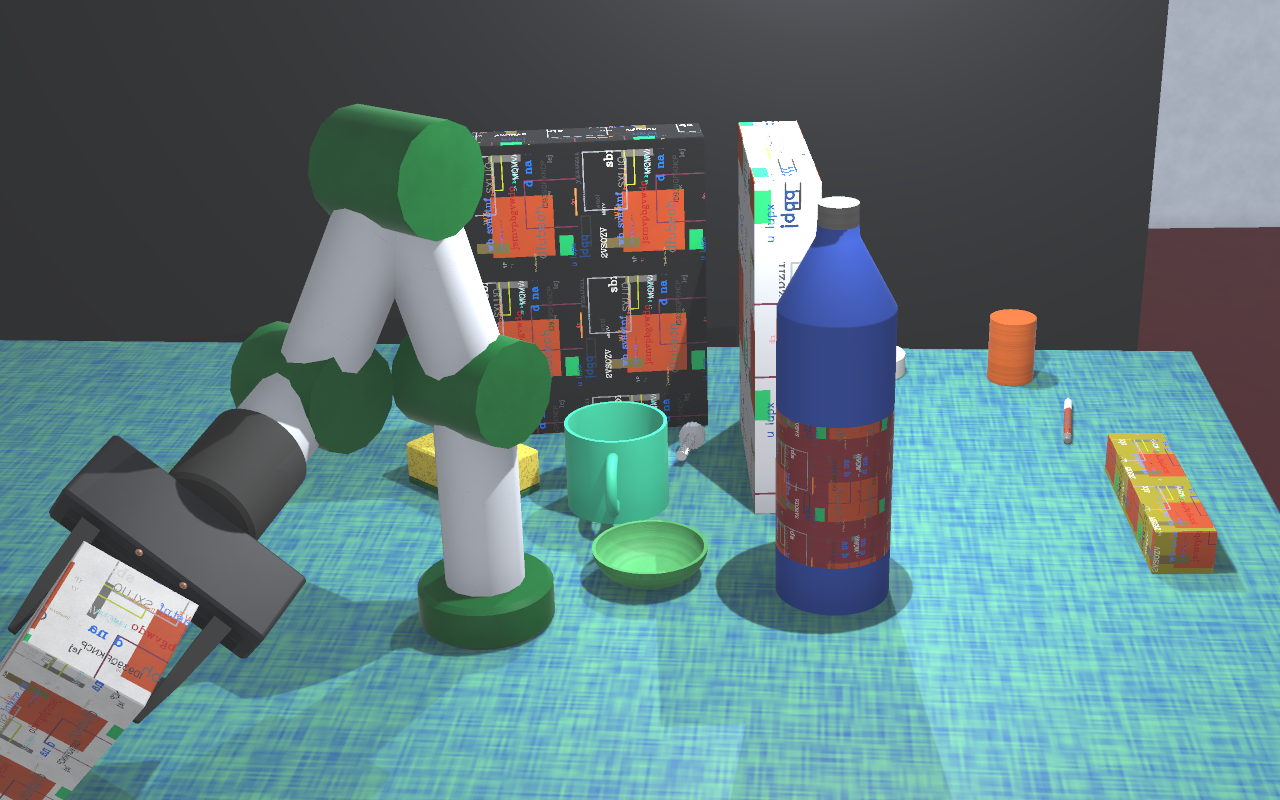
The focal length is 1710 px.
Query: Taking the bottle at (835, 422) as the closer one, how much farther is the spot at (1058, 451), in meters?
Result: 0.32 metres
Query: Taking the box at (601, 262) as the closer one, how much farther is the spot at (834, 150), in meters?
Result: 0.51 metres
Query: Tell me the distance from the viewpoint to the spot at (634, 550). (Unit: meters)
Result: 1.38 metres
Query: how far away is the spot at (570, 470) from the camera in this shot
(Unit: meters)
Result: 1.45 metres
